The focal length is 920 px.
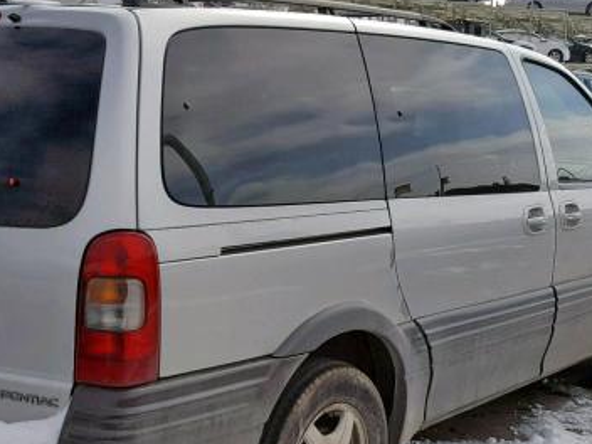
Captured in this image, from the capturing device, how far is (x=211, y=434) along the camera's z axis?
2477 mm

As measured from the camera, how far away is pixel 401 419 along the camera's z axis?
10.7 ft

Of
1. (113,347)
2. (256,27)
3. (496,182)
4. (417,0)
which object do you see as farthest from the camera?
(417,0)

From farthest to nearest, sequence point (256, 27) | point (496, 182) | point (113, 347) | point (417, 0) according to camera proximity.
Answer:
1. point (417, 0)
2. point (496, 182)
3. point (256, 27)
4. point (113, 347)

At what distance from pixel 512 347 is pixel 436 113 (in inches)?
40.5

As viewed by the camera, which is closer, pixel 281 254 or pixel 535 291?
pixel 281 254

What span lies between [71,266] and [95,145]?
0.32 metres

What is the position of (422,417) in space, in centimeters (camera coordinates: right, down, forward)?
(46, 71, 339)

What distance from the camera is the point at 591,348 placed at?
15.0 ft

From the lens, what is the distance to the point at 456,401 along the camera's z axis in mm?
3564

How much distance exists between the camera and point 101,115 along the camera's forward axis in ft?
7.75

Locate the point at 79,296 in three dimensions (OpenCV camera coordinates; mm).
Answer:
(-543, 188, 2271)

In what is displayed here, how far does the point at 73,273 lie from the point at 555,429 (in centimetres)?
291

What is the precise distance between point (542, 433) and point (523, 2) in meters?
45.2

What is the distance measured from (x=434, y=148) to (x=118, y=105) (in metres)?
1.45

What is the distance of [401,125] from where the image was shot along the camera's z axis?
10.8 feet

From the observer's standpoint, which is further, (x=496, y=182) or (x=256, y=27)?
(x=496, y=182)

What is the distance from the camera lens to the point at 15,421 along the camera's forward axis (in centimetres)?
233

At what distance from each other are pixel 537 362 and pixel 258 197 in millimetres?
1953

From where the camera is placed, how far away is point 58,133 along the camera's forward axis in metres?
2.39

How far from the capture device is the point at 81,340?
2274 mm

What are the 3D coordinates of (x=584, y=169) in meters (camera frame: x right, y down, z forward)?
(1.35, -0.25, 4.49)
